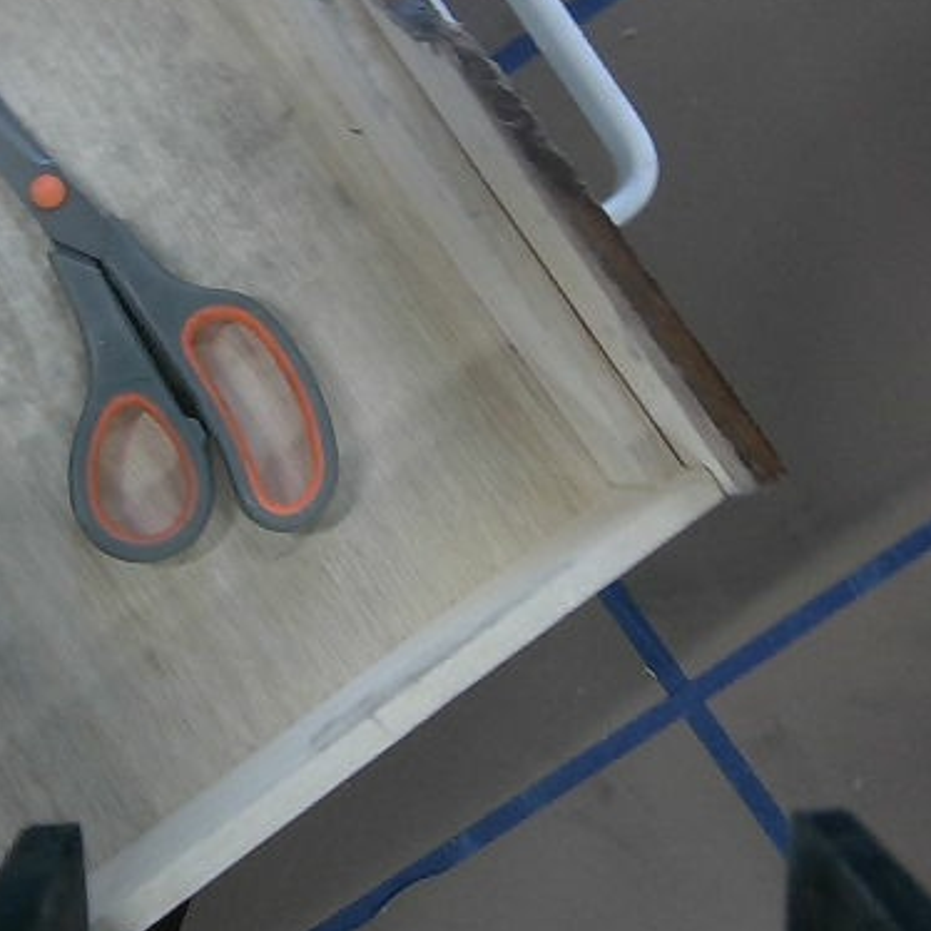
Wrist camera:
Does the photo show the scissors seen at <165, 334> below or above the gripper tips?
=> Above.
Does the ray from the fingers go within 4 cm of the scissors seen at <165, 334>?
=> No.
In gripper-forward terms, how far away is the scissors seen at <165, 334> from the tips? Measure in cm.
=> Roughly 17.4 cm.
